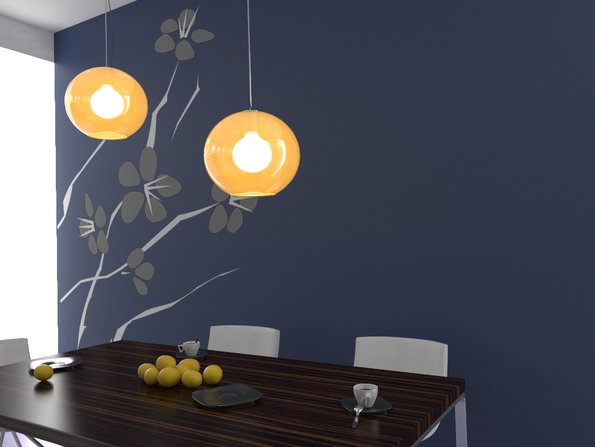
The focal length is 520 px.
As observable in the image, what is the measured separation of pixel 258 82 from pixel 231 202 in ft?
3.01

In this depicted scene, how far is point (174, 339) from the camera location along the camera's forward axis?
423 cm

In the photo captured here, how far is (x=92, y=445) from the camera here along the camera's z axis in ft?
4.97

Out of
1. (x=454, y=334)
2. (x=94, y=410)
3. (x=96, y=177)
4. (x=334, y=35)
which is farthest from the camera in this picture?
(x=96, y=177)

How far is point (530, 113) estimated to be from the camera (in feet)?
9.27

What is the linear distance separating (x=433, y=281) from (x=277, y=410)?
165 cm

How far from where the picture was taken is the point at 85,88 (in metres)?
2.20

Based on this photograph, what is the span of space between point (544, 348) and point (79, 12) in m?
4.65

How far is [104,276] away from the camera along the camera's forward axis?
4.69 metres

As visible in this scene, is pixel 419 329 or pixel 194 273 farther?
pixel 194 273

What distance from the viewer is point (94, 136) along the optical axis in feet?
7.94

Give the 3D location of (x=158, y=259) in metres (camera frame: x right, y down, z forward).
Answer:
(-1.17, 0.31, 4.33)

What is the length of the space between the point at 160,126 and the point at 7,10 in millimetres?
1848

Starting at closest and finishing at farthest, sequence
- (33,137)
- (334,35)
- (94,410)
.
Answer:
1. (94,410)
2. (334,35)
3. (33,137)

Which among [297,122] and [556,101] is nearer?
[556,101]

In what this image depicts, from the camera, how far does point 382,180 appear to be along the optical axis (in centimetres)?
328

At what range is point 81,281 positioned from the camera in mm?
4873

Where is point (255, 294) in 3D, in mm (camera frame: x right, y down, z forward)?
(-310, 520, 3796)

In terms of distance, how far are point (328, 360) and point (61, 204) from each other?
3.18 metres

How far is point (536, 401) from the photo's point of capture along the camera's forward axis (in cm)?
279

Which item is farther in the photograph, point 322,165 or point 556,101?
point 322,165

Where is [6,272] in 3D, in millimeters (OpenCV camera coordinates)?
(-2804, 472, 4958)

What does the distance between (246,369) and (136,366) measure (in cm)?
54
